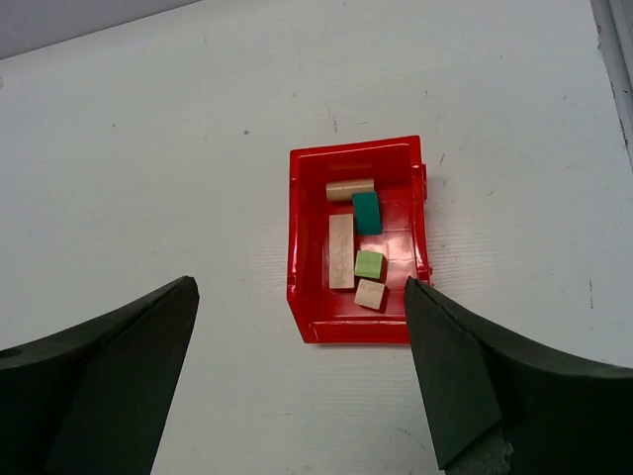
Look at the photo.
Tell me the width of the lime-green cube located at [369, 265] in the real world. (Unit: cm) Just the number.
2.7
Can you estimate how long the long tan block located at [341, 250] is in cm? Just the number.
7.4
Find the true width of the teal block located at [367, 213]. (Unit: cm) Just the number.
2.6
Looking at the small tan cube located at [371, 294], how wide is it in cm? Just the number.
2.5
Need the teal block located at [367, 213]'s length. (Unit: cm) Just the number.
4.7
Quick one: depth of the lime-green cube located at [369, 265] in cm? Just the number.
37.4
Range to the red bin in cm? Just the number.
34.5
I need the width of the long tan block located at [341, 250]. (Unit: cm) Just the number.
2.4
